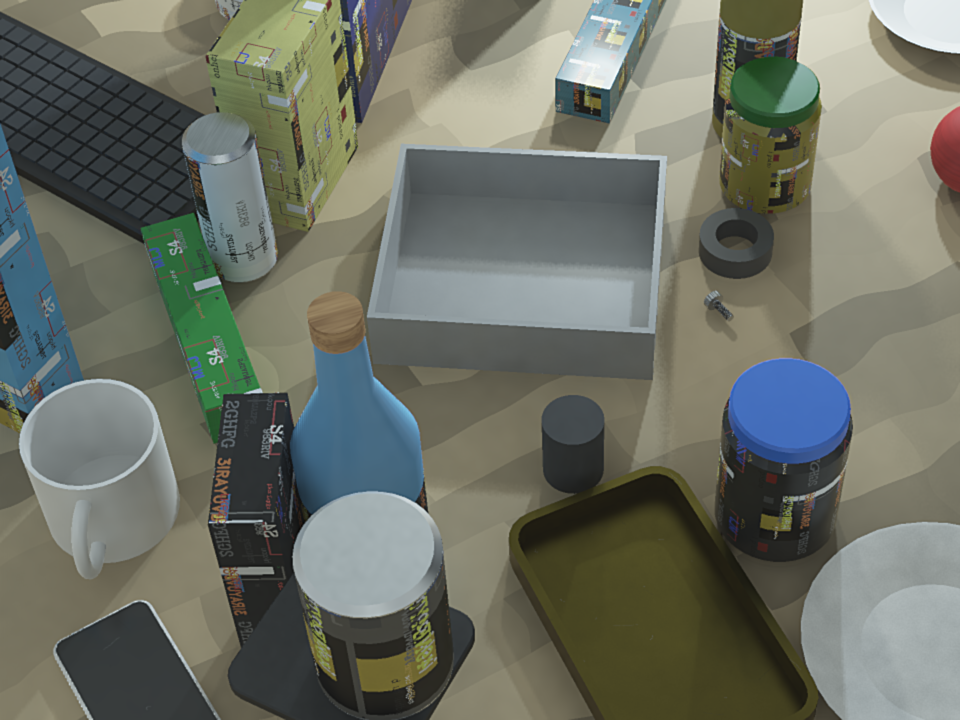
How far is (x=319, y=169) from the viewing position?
1.452m

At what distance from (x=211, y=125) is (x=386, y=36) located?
269 mm

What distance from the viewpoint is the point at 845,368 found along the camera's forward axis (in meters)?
1.354

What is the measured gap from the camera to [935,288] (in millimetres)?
1399

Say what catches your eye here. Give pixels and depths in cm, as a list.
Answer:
- can (230, 195): 135.6 cm

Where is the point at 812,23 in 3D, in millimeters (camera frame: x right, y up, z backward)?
(282, 286, -1595)

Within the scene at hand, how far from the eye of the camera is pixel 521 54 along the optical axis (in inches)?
62.43

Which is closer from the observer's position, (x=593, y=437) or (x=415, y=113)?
(x=593, y=437)

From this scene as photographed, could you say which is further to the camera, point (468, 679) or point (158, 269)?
point (158, 269)

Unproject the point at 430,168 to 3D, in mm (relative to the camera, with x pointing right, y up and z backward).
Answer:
(-38, 149, -1458)

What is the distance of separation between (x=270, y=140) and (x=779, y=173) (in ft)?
1.254

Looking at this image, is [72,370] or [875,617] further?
[72,370]

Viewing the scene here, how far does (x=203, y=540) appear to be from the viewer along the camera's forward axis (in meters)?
1.282

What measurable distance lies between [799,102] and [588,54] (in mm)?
216

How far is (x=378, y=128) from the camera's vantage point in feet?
5.037

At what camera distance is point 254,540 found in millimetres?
1058

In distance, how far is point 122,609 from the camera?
4.068ft

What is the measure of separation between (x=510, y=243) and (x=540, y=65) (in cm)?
20.8
